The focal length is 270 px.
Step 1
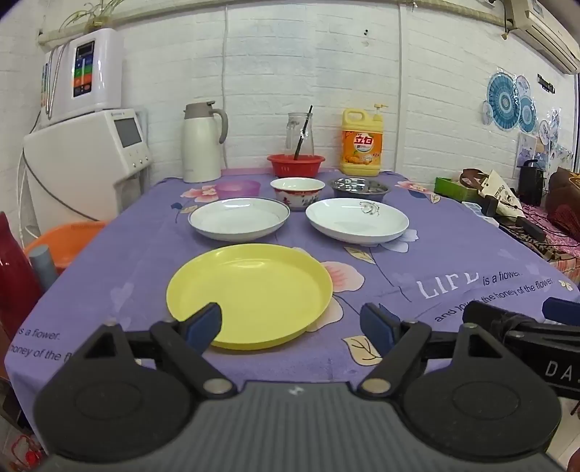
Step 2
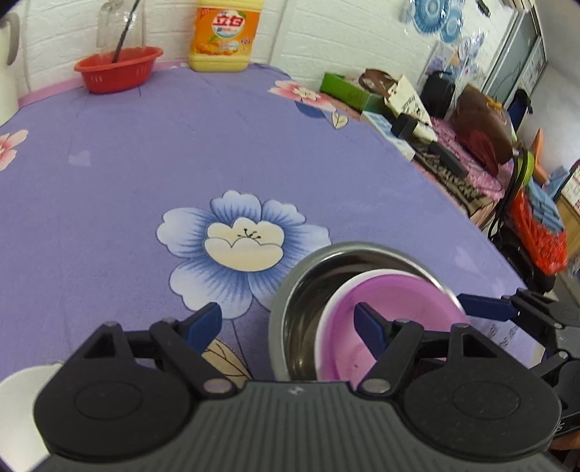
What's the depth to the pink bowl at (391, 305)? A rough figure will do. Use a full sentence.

The pink bowl at (391, 305) is at a depth of 157 millimeters.

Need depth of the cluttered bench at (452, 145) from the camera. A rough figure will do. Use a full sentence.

The estimated depth of the cluttered bench at (452, 145) from the camera is 897 millimeters.

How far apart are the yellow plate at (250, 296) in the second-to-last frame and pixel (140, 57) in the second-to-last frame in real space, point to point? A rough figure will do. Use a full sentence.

Pixel (140, 57) in the second-to-last frame lies at a distance from the yellow plate at (250, 296) in the second-to-last frame of about 965 millimeters.

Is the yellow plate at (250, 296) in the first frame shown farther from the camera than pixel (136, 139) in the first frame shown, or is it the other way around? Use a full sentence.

Of the yellow plate at (250, 296) in the first frame shown and pixel (136, 139) in the first frame shown, the one with the larger depth is pixel (136, 139) in the first frame shown.

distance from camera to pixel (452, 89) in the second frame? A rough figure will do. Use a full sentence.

Looking through the camera, pixel (452, 89) in the second frame is about 1048 millimeters away.

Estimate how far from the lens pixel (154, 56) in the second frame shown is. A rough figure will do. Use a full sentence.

Pixel (154, 56) in the second frame shown has a depth from the camera of 343 millimeters.

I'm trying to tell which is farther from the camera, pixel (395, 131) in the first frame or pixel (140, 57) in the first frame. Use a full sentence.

Of pixel (395, 131) in the first frame and pixel (140, 57) in the first frame, the one farther from the camera is pixel (395, 131) in the first frame.

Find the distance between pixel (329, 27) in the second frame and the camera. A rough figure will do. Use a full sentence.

Seen from the camera, pixel (329, 27) in the second frame lies at a depth of 640 millimeters.

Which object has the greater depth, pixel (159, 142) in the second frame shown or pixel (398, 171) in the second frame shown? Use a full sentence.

Seen from the camera, of pixel (159, 142) in the second frame shown and pixel (398, 171) in the second frame shown the further one is pixel (398, 171) in the second frame shown.

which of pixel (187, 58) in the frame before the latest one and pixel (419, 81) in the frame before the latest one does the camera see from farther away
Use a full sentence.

Checking pixel (187, 58) in the frame before the latest one against pixel (419, 81) in the frame before the latest one, the farther from the camera turns out to be pixel (419, 81) in the frame before the latest one.

